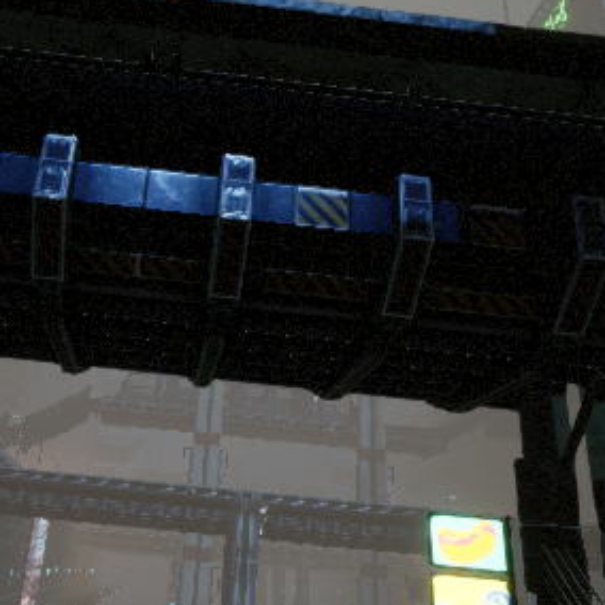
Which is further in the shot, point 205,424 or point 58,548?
point 58,548

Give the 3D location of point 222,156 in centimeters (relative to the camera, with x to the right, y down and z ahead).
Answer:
(-63, -110, 503)

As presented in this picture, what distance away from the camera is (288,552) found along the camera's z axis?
8090 cm

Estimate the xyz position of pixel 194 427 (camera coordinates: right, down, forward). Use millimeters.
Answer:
(-9974, 11038, 60395)

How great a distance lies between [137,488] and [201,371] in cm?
2790

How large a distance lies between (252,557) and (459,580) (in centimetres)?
2717

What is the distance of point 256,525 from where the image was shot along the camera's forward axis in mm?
33044

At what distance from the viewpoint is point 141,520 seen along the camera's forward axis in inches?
1266

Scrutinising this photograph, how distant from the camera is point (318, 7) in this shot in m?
4.85

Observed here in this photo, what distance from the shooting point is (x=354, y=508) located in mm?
34231

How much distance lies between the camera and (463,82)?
18.7 feet

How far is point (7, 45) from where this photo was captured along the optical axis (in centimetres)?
518

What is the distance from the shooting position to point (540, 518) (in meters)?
7.36

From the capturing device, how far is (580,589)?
6801 millimetres

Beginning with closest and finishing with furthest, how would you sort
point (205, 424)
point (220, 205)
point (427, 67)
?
1. point (220, 205)
2. point (427, 67)
3. point (205, 424)

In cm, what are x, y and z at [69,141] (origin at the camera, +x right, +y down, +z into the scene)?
(-174, -119, 479)

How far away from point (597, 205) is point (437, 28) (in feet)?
5.93

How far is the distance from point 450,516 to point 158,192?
4.63 m

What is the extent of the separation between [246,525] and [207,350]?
3164 cm

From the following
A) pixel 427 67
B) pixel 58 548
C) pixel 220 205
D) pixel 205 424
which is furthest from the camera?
pixel 58 548

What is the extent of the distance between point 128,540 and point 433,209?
7986cm

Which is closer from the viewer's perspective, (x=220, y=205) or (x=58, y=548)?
(x=220, y=205)

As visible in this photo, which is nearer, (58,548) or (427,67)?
(427,67)
